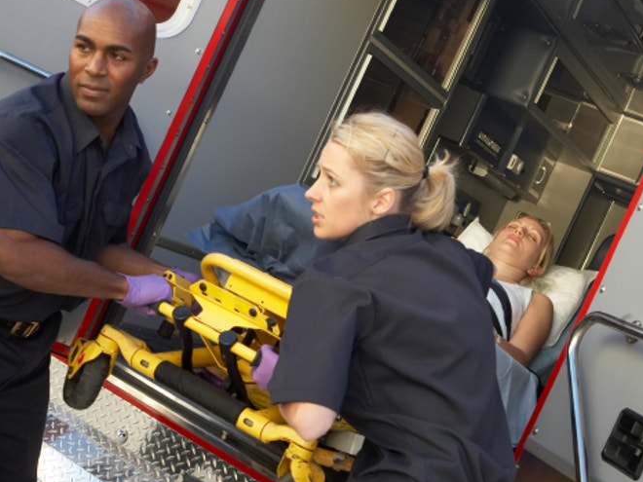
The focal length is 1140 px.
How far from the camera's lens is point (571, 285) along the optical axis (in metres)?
5.45

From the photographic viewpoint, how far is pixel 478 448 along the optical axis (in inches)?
98.0

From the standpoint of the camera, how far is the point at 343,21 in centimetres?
501

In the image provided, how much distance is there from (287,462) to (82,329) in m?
1.22

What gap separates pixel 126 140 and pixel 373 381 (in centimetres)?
127

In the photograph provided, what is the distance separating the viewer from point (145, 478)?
373cm

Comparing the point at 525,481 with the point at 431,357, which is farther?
the point at 525,481

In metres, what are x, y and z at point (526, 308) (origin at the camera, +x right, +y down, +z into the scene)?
(0.83, 0.27, 4.73)

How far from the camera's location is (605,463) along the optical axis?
122 inches

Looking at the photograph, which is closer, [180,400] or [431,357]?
[431,357]

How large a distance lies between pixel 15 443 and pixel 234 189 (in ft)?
5.56

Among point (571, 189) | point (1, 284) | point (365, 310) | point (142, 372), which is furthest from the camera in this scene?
point (571, 189)

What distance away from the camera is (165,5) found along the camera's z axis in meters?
4.15

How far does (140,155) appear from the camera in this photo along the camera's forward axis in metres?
3.49

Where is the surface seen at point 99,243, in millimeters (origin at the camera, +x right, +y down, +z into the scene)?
(-678, 10, 3450)

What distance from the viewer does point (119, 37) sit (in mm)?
3380

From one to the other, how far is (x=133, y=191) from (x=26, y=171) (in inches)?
22.2

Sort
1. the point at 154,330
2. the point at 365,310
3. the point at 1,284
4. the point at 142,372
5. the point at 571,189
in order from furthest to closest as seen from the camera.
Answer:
the point at 571,189
the point at 154,330
the point at 142,372
the point at 1,284
the point at 365,310

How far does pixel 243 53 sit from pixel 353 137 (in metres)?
1.64

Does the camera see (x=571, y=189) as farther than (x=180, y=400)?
Yes

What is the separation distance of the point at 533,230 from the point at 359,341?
2.84m

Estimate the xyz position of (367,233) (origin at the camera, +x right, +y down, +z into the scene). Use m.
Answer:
(0.11, -0.02, 2.73)

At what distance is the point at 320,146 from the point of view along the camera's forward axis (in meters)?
5.20
